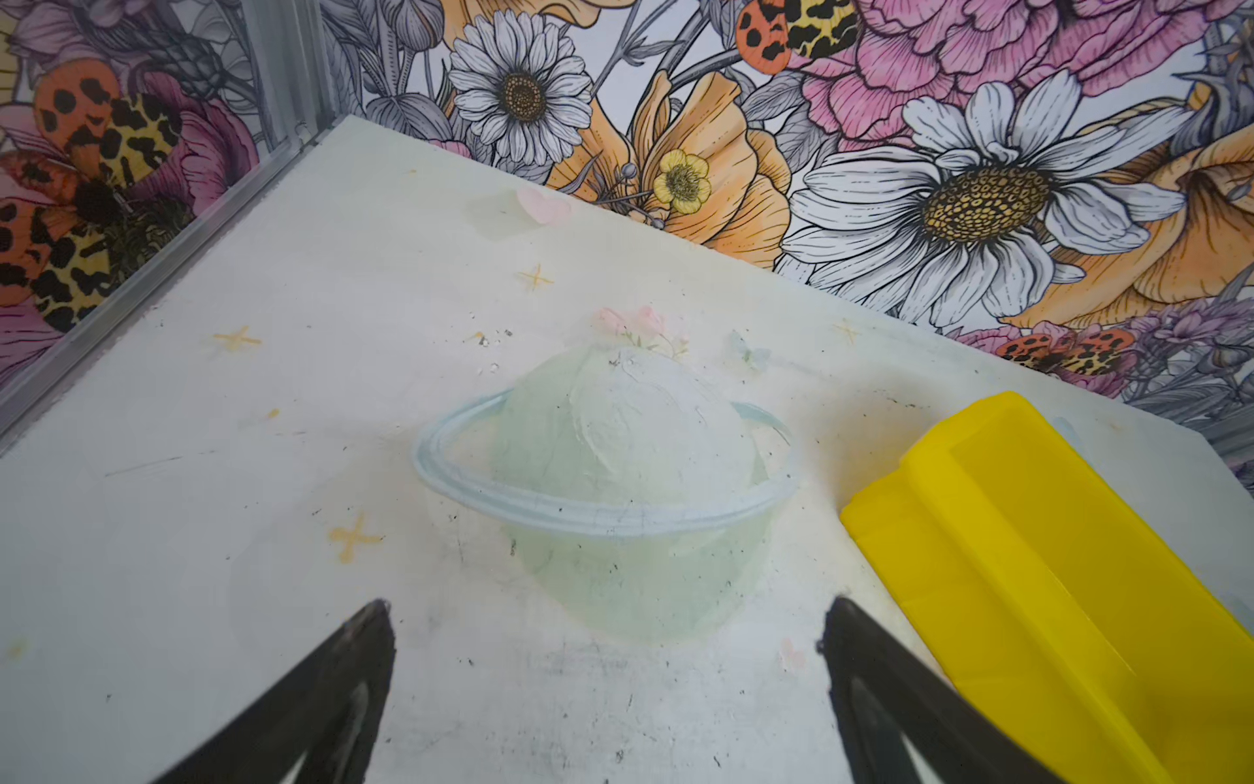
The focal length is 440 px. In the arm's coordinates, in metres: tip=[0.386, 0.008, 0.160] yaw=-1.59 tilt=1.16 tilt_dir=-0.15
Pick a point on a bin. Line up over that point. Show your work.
Bin: at (1058, 576)
Going straight down, the gripper lands at: (515, 700)
Offset right in the picture ≈ 0.416 m
Offset up in the picture ≈ 0.081 m
Picture right, in the arm's axes = (cos(yaw), sin(yaw)) = (cos(-1.59), sin(-1.59)) = (-0.019, -1.000)
Picture up, in the arm's axes = (-sin(yaw), cos(yaw)) = (1.000, -0.019)
Move = offset right × picture right + offset up × picture up = 0.416 × (-0.019, -1.000) + 0.081 × (1.000, -0.019) = (0.073, -0.418) m
Target = tip + move = (0.386, 0.008) + (0.073, -0.418) = (0.459, -0.410) m
Distance to move = √(0.073² + (-0.418)²) = 0.424 m
Lined up already (within 0.02 m)? 0.424 ≥ 0.02, so no
